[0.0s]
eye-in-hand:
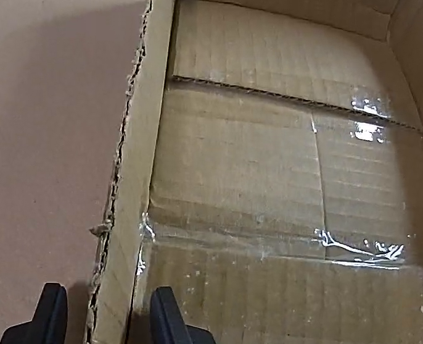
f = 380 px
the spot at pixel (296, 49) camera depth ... 21.8 cm
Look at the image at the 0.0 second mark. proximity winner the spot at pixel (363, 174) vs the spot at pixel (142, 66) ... the spot at pixel (142, 66)
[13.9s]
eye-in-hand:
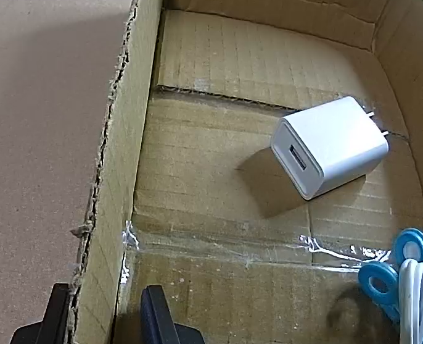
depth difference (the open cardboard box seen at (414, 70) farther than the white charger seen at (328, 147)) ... 5.0 cm
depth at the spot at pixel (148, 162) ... 16.3 cm
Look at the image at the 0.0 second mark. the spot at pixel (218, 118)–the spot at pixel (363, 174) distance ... 7.7 cm
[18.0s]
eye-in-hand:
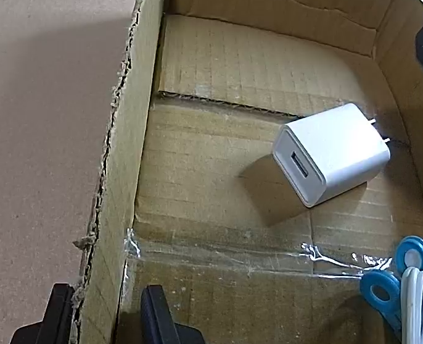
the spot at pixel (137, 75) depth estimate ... 13.2 cm
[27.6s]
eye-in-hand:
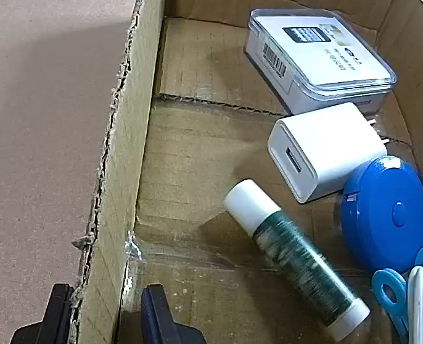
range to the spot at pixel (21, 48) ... 19.8 cm
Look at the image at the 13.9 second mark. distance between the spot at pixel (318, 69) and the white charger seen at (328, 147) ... 8.5 cm
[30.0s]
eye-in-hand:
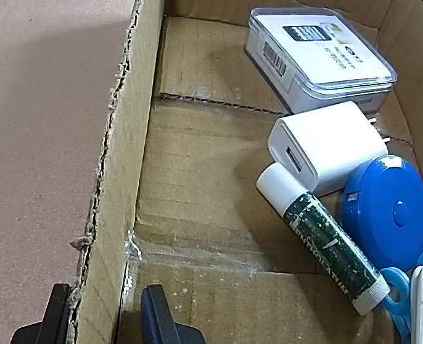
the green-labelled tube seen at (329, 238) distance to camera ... 14.0 cm
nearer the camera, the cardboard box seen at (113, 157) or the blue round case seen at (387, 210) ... the cardboard box
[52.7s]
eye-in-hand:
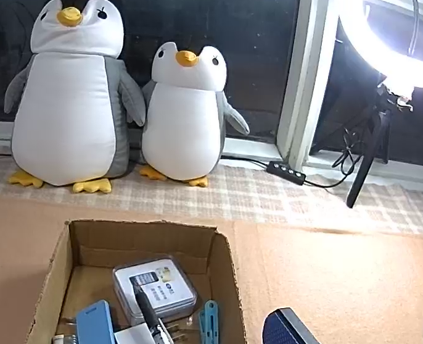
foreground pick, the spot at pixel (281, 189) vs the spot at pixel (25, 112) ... the spot at pixel (25, 112)
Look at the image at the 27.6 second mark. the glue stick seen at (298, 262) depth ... 13.3 cm
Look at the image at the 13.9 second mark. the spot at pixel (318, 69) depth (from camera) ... 22.4 cm
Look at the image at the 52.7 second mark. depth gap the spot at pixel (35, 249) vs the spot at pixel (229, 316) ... 7.9 cm
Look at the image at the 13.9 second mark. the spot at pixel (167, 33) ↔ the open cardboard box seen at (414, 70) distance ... 15.6 cm
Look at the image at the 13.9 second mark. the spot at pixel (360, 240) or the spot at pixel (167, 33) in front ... the spot at pixel (360, 240)
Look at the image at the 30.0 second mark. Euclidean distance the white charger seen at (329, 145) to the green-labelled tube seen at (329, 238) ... 4.1 cm
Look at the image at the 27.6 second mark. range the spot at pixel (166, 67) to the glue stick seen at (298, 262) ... 12.3 cm
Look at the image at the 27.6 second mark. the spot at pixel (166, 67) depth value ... 19.8 cm
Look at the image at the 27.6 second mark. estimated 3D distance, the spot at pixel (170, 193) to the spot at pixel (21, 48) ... 13.2 cm
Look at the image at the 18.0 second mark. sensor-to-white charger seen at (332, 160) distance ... 15.8 cm
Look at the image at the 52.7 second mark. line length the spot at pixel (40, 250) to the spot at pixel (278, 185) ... 38.7 cm
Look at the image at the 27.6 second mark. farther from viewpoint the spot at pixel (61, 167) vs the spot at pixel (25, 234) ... the spot at pixel (61, 167)
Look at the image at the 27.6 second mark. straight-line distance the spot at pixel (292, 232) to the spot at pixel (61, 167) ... 10.1 cm
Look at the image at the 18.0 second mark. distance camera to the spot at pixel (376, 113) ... 21.7 cm
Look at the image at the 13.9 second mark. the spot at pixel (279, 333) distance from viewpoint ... 13.2 cm
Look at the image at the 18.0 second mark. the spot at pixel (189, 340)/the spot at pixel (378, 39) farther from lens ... the spot at pixel (378, 39)
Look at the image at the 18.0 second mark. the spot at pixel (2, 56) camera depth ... 18.7 cm
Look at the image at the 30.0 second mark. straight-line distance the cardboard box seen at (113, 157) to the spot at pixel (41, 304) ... 6.7 cm
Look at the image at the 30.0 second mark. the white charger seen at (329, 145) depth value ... 15.9 cm
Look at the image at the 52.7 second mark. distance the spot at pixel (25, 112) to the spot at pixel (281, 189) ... 41.6 cm
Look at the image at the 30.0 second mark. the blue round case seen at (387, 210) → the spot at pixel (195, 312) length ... 8.8 cm
